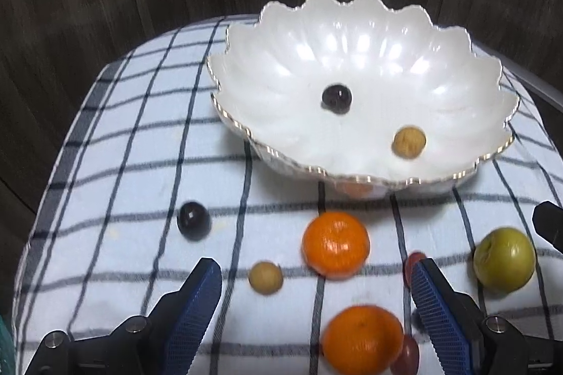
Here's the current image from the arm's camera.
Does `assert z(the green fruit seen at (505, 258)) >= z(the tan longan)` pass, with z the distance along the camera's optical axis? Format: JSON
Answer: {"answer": "no"}
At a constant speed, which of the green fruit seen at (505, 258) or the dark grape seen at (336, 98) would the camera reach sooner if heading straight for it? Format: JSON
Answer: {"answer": "the green fruit"}
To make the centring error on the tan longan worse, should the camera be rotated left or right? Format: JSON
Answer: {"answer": "left"}
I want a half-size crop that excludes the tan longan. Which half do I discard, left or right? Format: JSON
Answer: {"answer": "right"}
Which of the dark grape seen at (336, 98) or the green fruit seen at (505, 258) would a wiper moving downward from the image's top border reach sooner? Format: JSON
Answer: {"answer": "the dark grape"}
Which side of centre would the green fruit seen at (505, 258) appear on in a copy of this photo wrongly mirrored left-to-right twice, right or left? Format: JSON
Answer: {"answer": "right"}
